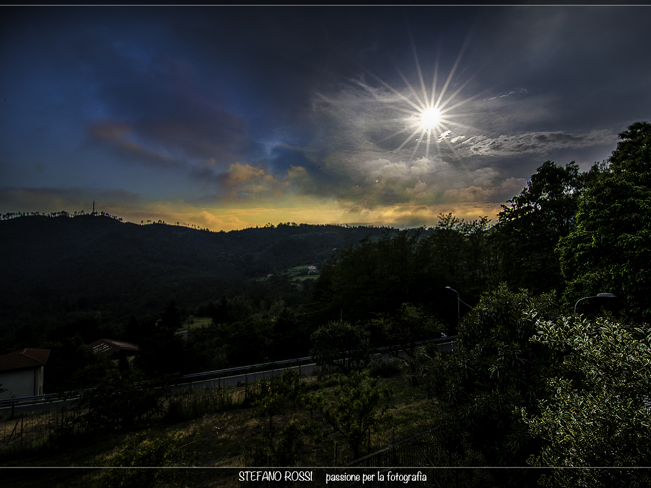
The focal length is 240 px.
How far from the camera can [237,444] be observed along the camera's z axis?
211 inches

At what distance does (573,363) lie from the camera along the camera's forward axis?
10.0 feet

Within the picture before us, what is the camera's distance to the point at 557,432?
9.41 ft

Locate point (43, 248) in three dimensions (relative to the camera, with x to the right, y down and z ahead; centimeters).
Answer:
(-1116, 20, 954)

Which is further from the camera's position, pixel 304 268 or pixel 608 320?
pixel 304 268

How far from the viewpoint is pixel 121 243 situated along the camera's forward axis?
43.4 ft

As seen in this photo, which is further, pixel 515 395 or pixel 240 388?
pixel 240 388

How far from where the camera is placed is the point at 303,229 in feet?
49.6

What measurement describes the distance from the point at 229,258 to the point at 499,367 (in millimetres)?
15839

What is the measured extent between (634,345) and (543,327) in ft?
2.77

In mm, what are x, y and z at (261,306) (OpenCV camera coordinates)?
(-6828, 6731, 25233)

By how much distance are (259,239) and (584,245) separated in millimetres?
15272

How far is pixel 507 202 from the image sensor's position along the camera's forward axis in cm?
1109

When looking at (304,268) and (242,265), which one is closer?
(242,265)

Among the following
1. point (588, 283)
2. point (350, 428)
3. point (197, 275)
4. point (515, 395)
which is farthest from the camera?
point (197, 275)

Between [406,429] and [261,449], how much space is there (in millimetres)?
3723

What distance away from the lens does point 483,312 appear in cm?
456

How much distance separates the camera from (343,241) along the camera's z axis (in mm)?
21012

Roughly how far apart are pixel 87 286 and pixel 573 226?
22937 mm

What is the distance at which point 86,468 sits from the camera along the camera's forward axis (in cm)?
476

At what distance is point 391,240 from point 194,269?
14.6 metres

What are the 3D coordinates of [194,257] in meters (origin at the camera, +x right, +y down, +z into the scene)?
(-8.70, 0.93, 15.92)

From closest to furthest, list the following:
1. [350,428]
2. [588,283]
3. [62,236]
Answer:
[350,428], [588,283], [62,236]
